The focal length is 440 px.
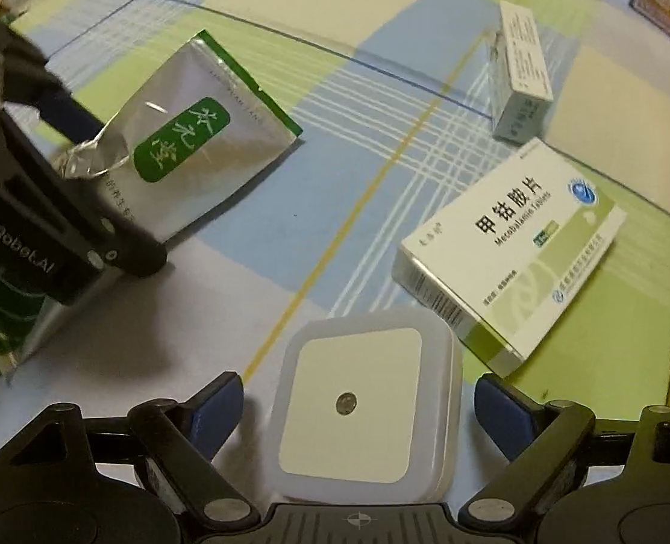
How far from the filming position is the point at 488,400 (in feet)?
0.401

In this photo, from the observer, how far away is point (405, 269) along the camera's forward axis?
0.190 meters

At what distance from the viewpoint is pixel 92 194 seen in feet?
0.515

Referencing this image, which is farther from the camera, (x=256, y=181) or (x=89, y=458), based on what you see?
(x=256, y=181)

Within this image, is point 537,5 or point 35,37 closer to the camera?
point 35,37

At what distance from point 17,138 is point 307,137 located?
0.161 meters

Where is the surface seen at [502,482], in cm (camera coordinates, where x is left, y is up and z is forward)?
(-2.7, -3.4, 6.4)

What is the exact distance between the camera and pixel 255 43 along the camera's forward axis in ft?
0.954

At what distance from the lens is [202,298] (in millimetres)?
193

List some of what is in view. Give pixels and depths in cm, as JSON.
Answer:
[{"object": "white square night light", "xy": [360, 403], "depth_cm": 11.9}, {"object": "pouch", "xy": [190, 138], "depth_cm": 19.1}]

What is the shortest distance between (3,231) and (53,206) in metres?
0.019

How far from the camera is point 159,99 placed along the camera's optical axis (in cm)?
18.9

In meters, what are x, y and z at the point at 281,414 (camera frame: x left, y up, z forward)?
(0.016, -0.043, 0.131)

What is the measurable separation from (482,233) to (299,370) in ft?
0.342

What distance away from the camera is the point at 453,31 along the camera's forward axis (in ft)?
1.037

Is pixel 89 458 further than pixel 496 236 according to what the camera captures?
No

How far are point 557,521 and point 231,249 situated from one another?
0.591 feet

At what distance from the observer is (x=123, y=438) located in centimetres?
8.2
